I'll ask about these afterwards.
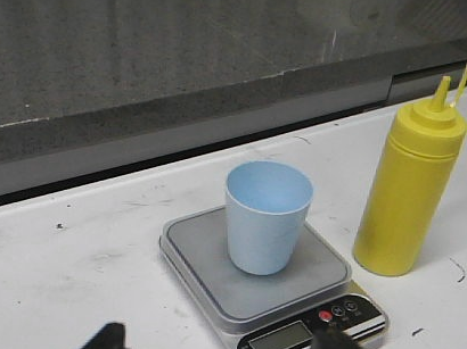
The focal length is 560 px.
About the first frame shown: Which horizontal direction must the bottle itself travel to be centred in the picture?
left
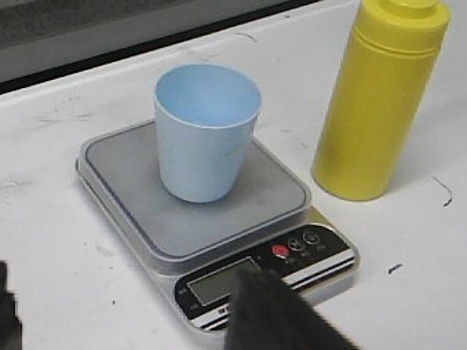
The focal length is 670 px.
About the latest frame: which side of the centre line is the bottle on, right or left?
right
